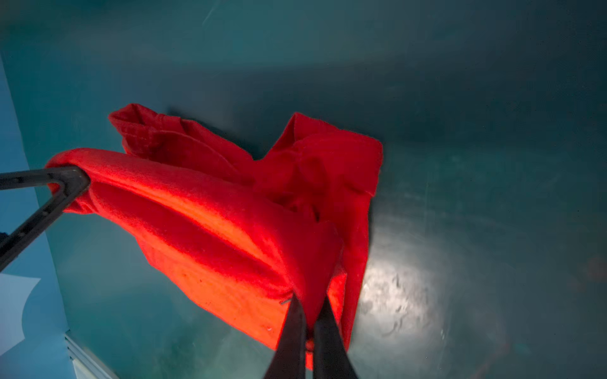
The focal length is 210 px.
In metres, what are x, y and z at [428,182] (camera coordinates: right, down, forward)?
(0.077, 0.001, 0.132)

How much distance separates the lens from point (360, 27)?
132 millimetres

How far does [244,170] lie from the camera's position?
6.66 inches

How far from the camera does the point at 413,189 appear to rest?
5.35 inches

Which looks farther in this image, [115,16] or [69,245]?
[69,245]

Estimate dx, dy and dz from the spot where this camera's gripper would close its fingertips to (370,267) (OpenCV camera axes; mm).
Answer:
(50, 9, 64)

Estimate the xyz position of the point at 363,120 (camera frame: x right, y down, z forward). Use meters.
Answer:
(0.039, -0.038, 0.142)

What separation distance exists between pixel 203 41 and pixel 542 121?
0.780 ft

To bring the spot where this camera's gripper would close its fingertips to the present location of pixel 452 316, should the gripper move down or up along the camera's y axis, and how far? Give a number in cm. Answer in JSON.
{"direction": "down", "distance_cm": 3.3}

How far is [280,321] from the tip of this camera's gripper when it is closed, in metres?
0.12

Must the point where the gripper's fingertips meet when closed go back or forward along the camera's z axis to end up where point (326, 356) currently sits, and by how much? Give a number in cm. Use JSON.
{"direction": "back", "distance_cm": 3.4}

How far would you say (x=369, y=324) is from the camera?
0.17 metres

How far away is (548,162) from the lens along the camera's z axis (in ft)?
0.35

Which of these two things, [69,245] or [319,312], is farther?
[69,245]

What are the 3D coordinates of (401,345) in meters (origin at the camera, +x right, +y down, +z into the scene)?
(0.072, 0.115, 0.159)

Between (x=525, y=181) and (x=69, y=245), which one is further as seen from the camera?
(x=69, y=245)

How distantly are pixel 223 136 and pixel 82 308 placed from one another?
56.4 cm

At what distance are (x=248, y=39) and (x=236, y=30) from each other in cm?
1.4

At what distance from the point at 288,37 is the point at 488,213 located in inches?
6.55

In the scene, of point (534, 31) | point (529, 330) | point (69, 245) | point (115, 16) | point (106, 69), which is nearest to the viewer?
point (534, 31)

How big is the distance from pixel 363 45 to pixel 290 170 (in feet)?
0.29

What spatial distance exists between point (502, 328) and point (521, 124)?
11.3cm

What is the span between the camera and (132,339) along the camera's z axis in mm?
368

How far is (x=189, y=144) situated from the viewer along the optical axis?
18.8 cm

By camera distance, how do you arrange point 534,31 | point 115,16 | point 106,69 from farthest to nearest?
point 106,69
point 115,16
point 534,31

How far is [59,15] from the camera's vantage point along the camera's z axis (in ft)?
0.92

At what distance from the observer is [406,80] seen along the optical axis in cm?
12.7
